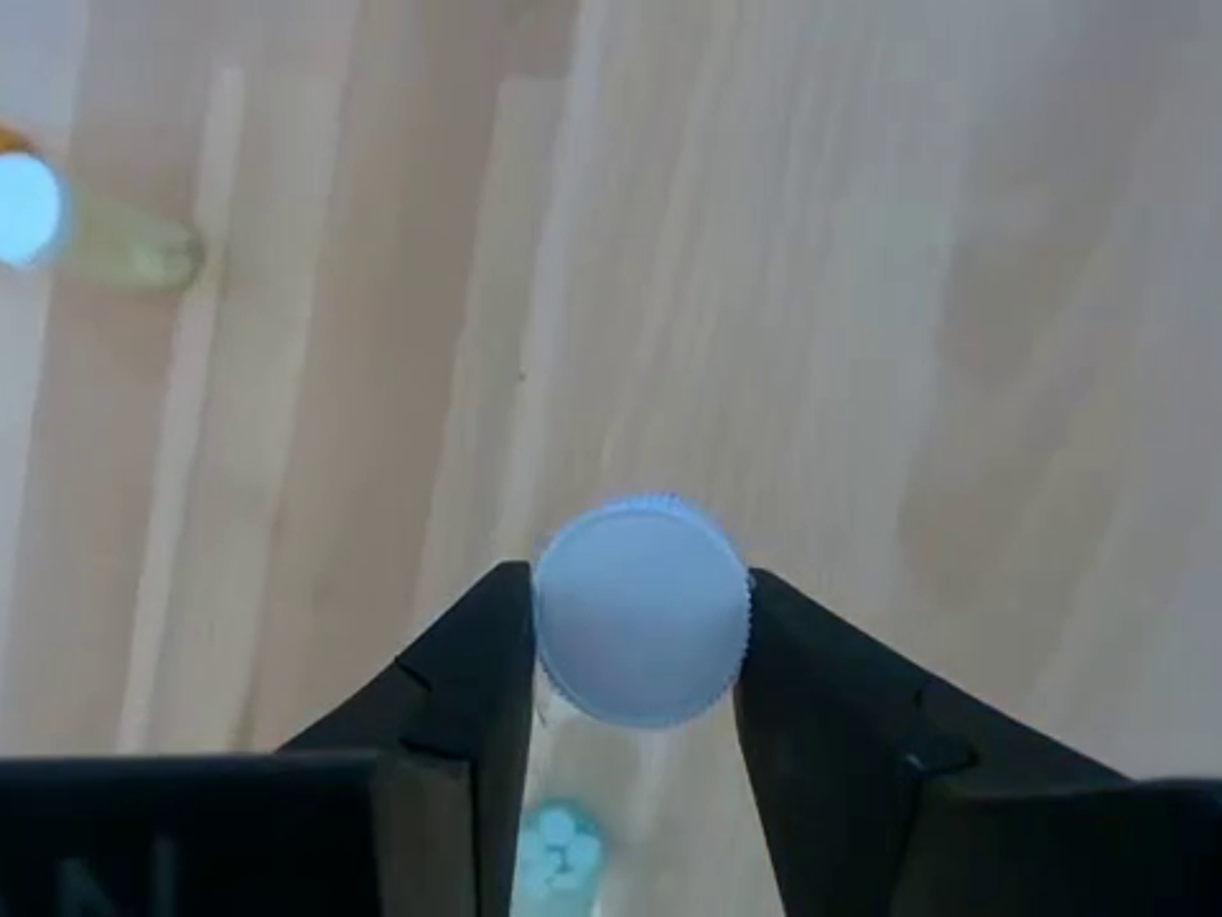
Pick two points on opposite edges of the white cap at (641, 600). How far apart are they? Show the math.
Real span ≈ 2.6 cm
Edge pixels: (641, 497), (641, 727)
Apparent span = 727 - 497 = 230 px
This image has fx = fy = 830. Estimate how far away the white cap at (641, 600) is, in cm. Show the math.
Distance = focal length * real span / apparent span = 830 * 2.6 / 230 = 9.4 cm
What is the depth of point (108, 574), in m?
0.269
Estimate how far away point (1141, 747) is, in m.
0.176
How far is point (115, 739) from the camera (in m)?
0.271
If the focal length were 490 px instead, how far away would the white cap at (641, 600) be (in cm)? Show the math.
Distance = focal length * real span / apparent span = 490 * 2.6 / 230 = 5.5 cm
